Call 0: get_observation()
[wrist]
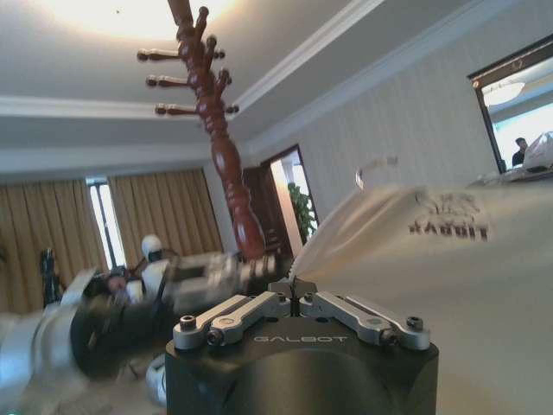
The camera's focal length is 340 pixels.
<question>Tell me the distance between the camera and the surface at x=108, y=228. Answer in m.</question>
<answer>4.81</answer>
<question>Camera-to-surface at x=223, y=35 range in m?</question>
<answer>2.80</answer>
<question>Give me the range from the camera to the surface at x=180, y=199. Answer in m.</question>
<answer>5.49</answer>
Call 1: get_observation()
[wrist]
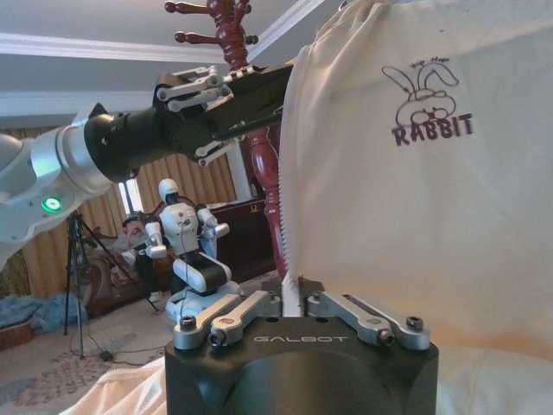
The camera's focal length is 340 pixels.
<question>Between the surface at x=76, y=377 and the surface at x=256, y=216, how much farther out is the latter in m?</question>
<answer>1.70</answer>
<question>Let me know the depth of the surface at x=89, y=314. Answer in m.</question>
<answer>3.33</answer>
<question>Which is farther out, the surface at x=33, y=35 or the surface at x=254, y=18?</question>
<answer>surface at x=254, y=18</answer>
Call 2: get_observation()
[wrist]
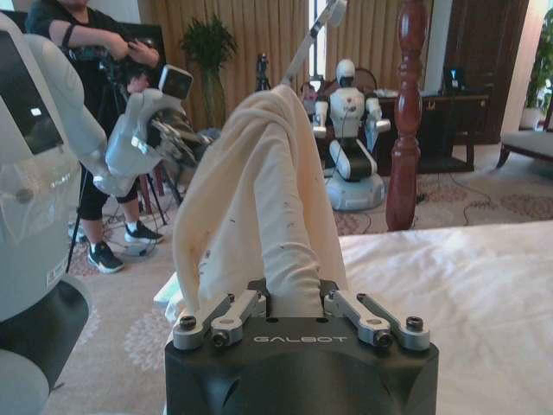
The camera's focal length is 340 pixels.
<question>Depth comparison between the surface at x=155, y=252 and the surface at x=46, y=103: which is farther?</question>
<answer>surface at x=155, y=252</answer>
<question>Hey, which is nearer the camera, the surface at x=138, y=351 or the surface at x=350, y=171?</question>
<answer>surface at x=138, y=351</answer>
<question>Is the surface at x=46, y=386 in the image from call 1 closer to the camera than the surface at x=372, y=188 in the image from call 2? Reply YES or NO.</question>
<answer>YES</answer>
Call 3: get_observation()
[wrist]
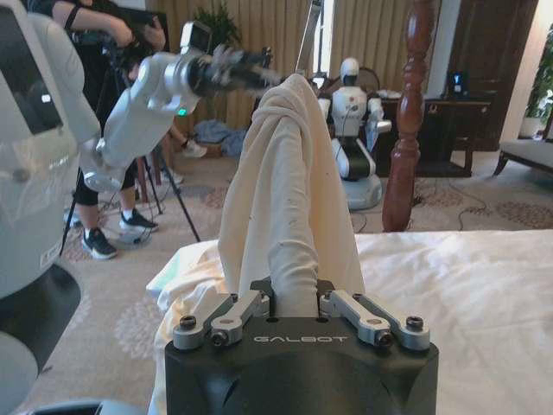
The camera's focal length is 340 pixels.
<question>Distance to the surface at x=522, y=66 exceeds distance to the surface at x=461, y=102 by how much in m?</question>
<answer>1.01</answer>
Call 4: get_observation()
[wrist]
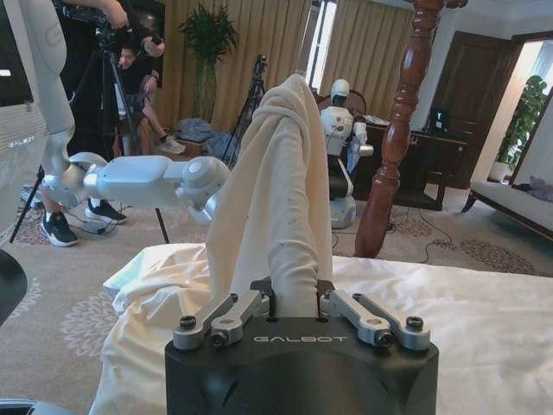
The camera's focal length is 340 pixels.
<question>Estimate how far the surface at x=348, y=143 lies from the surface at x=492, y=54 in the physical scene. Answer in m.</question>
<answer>2.99</answer>
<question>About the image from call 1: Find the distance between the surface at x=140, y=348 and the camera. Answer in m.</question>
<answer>2.35</answer>
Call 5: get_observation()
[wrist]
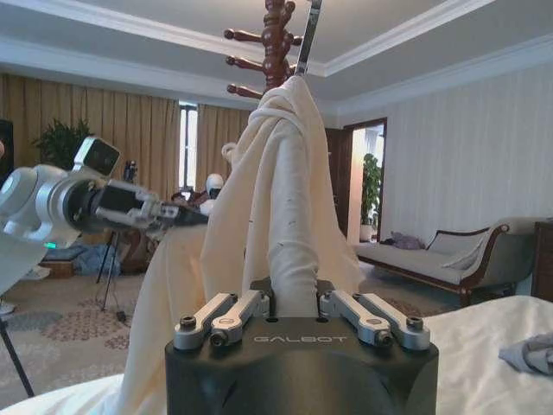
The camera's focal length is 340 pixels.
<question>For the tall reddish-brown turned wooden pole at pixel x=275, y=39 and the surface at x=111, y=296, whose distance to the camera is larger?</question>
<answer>surface at x=111, y=296</answer>
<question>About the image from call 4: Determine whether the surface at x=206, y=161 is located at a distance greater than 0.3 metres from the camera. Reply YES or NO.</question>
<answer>YES</answer>
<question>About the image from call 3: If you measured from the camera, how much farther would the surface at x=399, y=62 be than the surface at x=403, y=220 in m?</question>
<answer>3.88</answer>
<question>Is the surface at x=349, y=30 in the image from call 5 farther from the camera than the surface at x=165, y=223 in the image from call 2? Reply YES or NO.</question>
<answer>YES</answer>
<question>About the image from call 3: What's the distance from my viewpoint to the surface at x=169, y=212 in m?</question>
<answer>2.63</answer>
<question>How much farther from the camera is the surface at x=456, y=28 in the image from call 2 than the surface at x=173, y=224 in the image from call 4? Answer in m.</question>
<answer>1.93</answer>
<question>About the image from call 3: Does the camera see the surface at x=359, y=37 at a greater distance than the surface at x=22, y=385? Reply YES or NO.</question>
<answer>YES</answer>
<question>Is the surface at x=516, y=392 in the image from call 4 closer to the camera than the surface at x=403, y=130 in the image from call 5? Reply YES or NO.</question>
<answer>YES</answer>
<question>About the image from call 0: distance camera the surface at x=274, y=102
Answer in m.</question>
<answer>4.24</answer>
